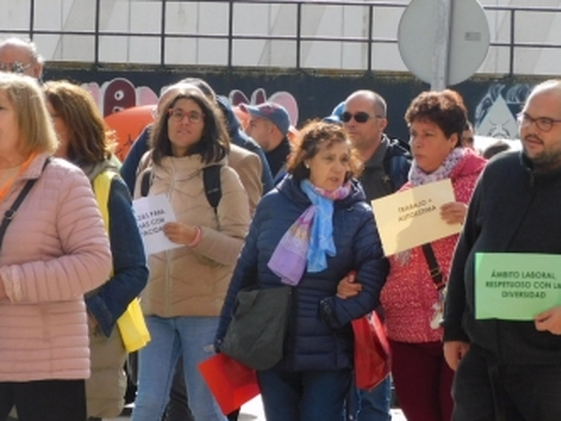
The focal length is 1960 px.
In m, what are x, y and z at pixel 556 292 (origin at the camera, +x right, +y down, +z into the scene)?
(0.94, 0.28, 6.70)

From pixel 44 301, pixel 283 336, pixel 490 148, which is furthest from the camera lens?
pixel 490 148

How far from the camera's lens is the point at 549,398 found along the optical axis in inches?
267

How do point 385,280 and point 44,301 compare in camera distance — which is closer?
point 44,301

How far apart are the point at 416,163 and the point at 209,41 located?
34.2 meters

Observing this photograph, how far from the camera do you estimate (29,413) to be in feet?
20.9

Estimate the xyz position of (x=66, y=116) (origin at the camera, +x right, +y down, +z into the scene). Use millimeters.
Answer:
(-826, -364, 7590)

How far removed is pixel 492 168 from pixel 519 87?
20.2 m

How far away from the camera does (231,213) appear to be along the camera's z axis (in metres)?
8.64

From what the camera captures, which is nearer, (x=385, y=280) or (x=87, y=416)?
(x=87, y=416)

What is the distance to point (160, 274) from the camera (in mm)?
8626

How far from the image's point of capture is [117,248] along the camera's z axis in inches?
286

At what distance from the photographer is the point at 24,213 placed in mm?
6349

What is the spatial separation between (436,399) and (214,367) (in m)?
0.94

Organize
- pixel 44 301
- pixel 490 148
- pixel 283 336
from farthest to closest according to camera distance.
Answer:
1. pixel 490 148
2. pixel 283 336
3. pixel 44 301

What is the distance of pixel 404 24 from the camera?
538 inches

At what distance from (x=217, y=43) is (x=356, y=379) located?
114 feet

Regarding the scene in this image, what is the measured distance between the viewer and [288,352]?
8058 mm

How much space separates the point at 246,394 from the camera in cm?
834

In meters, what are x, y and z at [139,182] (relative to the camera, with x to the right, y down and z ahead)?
(-0.63, -0.13, 8.85)

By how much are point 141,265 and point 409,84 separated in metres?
18.2

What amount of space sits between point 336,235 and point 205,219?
73cm
